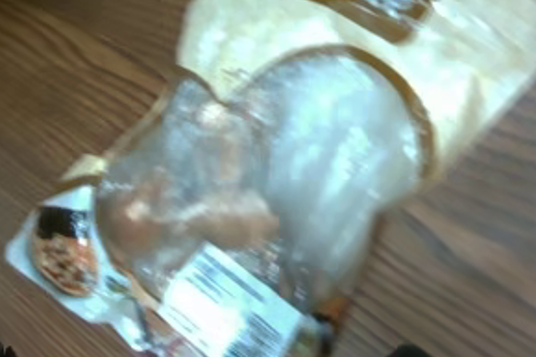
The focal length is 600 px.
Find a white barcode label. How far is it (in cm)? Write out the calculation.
Location: (222, 307)
Edge pixels: (176, 274), (279, 355)
Size in the image = sqrt((279 - 176)^2 + (355 - 274)^2) = 131 px
Physical size ≈ 5.0 cm
Distance from the camera = focal length * physical size / size in the image = 600 * 5.0 / 131 = 22.9 cm
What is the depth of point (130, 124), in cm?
29.9
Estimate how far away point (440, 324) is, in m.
0.22
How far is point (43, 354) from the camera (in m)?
0.31
